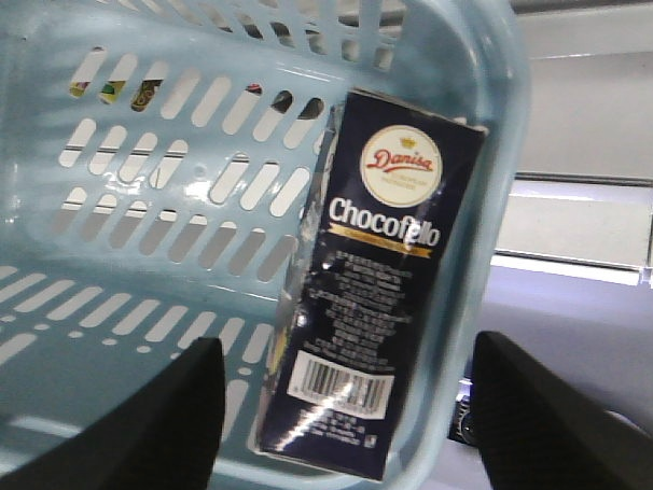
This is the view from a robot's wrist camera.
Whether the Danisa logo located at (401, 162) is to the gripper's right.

yes

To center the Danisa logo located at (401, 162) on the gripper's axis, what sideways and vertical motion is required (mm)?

right: 14mm, then up: 41mm

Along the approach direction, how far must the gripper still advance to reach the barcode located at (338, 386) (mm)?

about 27mm

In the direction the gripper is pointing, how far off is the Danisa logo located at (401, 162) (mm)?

about 34mm

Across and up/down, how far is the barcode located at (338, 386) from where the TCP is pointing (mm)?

left: 2mm, then down: 23mm

